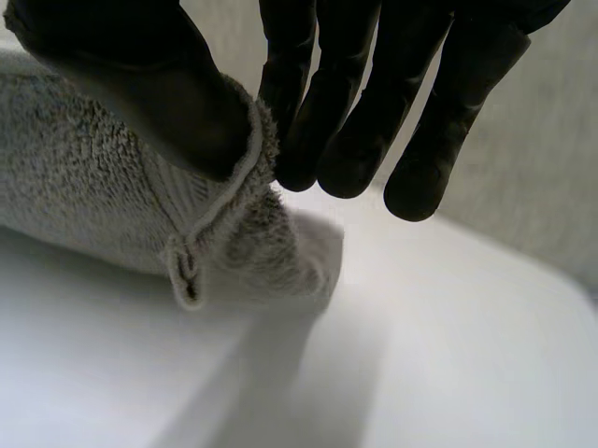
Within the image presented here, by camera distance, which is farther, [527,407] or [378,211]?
[378,211]

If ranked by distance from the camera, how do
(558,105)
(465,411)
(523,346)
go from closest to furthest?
(465,411)
(523,346)
(558,105)

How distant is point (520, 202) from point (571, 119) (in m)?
0.15

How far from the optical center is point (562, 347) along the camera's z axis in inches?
16.99

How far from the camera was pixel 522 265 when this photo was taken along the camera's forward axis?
1.964ft

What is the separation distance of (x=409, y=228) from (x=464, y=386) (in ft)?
1.02

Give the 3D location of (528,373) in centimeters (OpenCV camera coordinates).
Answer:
(23.0, 15.1, 36.0)

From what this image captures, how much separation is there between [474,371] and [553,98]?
1.514 feet

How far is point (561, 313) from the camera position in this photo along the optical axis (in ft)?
1.65

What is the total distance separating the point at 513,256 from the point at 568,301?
0.11 m

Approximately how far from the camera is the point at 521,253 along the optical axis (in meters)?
0.65

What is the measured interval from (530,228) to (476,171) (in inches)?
5.31

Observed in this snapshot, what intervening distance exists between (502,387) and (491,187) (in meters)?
0.40

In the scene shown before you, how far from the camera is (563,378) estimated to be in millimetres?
377

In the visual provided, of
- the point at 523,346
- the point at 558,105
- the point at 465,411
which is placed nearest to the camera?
the point at 465,411

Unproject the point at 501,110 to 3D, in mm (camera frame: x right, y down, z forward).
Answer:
(333, -179, 592)

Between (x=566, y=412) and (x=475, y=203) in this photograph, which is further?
(x=475, y=203)

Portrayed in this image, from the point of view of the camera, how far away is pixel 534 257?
64.4cm

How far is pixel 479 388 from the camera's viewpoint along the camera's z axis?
317mm

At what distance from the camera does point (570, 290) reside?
591 mm

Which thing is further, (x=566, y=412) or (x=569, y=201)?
(x=569, y=201)

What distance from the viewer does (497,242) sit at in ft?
2.16

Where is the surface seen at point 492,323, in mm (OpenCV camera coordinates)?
(225, 117, 418)
